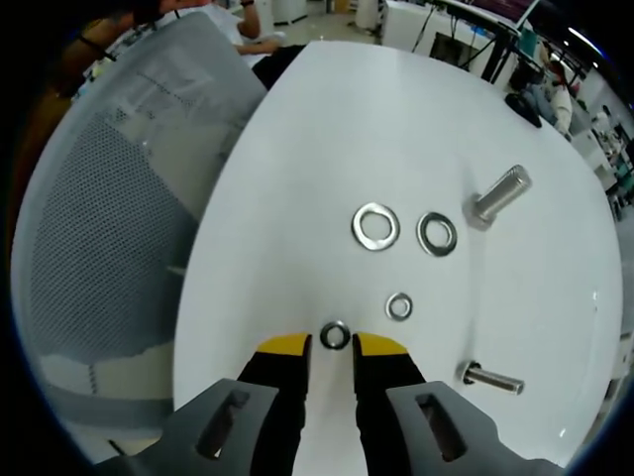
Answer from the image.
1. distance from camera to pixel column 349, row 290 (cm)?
Around 13.4 cm.
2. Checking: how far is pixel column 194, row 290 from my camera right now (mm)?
Around 136 mm.
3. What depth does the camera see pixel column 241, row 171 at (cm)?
Around 16.9 cm.
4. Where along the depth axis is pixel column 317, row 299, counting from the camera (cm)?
Around 13.2 cm.
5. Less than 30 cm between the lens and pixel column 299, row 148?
Yep.
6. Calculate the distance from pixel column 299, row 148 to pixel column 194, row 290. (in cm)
Around 14.8 cm.
